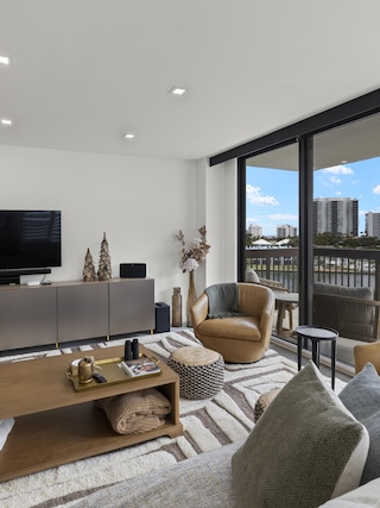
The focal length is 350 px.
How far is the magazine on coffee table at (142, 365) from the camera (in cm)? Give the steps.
Opposite edges: (122, 370), (157, 362)
Physical span: about 23.4 cm
Span in the image = sqrt((157 - 122)^2 + (370 - 362)^2) = 36 px
Distance from the camera = focal length * physical span / span in the image = 350 * 23.4 / 36 = 227.5 cm
